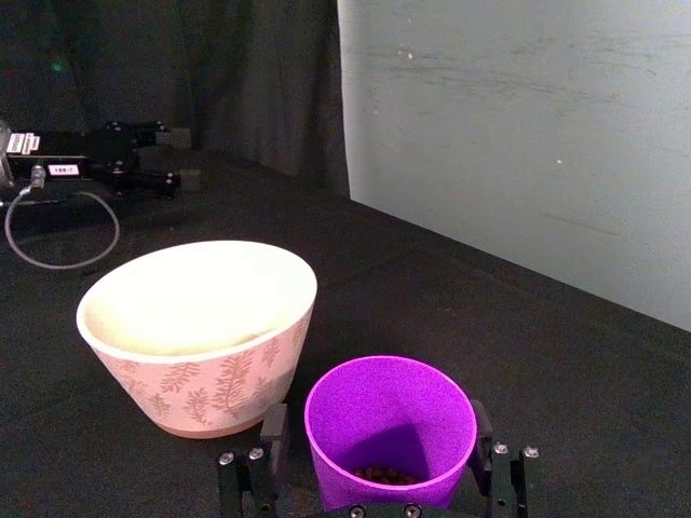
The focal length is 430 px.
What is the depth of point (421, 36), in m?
0.774
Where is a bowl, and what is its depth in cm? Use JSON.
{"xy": [216, 378], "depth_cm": 20.4}
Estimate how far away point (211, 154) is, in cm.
85.0
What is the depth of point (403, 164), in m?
0.901
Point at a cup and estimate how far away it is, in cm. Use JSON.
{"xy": [389, 416], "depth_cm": 17.0}
